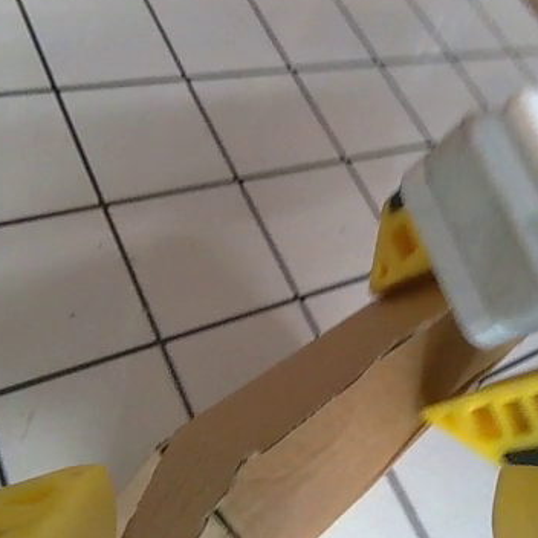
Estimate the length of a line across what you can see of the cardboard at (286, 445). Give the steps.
Actual size ~ 5.1 cm
Edges: (237, 391), (344, 510)
Size in pixels = sqrt((344 - 237)**2 + (510 - 391)**2) = 160 px
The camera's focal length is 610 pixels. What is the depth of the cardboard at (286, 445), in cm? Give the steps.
Distance = focal length * actual size / size in pixels = 610 * 5.1 / 160 = 19.4 cm
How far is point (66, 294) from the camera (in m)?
0.350
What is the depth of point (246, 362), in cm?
37.1
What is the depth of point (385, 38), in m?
0.597
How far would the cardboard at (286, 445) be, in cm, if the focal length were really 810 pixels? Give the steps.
Distance = focal length * actual size / size in pixels = 810 * 5.1 / 160 = 25.8 cm
